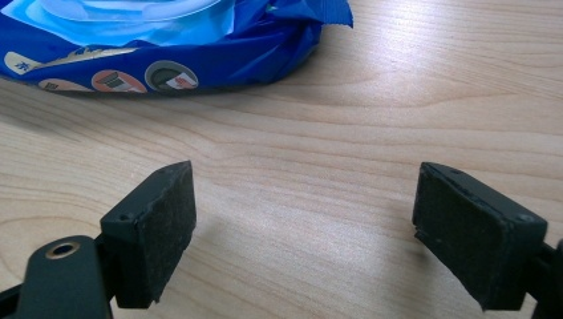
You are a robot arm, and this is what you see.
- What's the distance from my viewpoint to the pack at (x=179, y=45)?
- 12.3 cm
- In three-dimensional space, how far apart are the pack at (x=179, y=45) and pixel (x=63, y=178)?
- 7.6 cm
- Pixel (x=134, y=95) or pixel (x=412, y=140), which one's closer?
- pixel (x=412, y=140)
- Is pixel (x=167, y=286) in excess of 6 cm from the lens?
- yep
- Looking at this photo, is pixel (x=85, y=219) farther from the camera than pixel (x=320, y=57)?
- nope
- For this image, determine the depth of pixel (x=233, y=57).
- 12.7 cm
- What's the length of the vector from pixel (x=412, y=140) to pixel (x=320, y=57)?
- 6.5 cm
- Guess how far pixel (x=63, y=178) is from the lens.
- 12.2 cm
